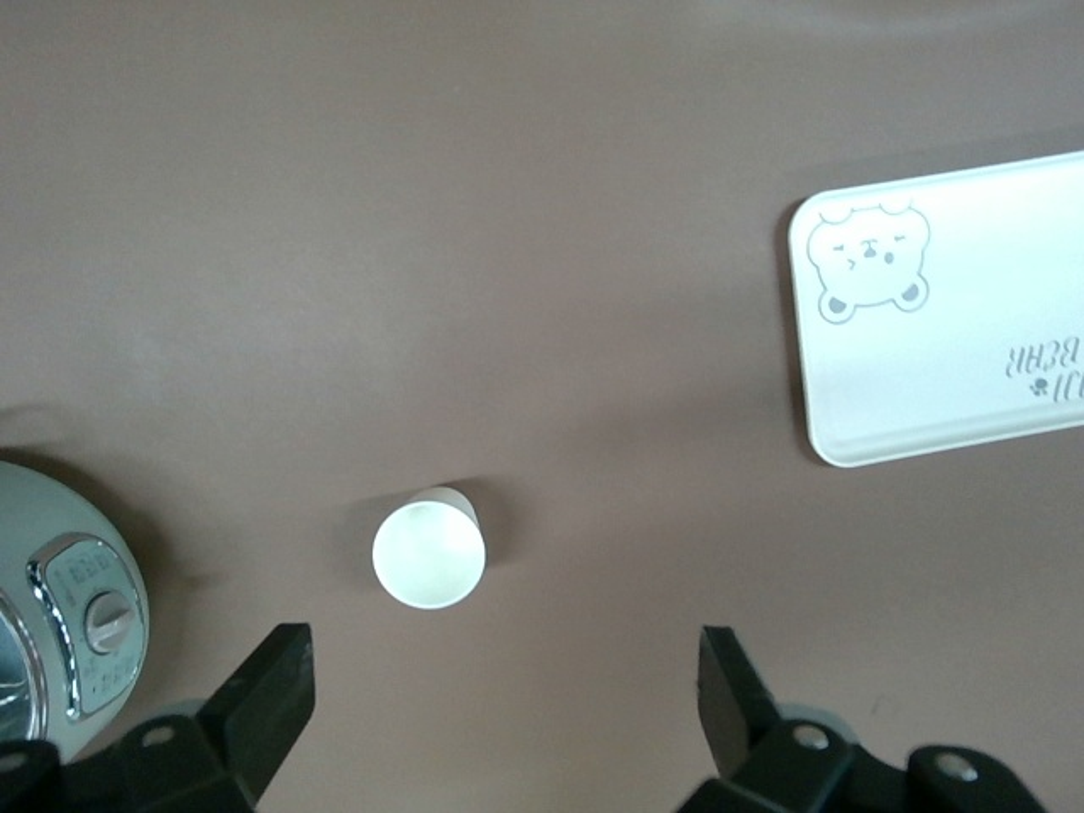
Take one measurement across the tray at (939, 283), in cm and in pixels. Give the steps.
Real size ≈ 22.4 cm
Edge pixels: (928, 177), (969, 443)
Size in the image = √((969 - 928)² + (443 - 177)²) = 269 px
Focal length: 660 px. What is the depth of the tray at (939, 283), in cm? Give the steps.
Depth = focal length × real size / size in the image = 660 × 22.4 / 269 = 55.0 cm
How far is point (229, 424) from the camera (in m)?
0.511
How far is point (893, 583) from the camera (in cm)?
57.0
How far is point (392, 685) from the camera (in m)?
0.551
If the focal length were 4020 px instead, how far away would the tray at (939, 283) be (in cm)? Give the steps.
Depth = focal length × real size / size in the image = 4020 × 22.4 / 269 = 334.8 cm
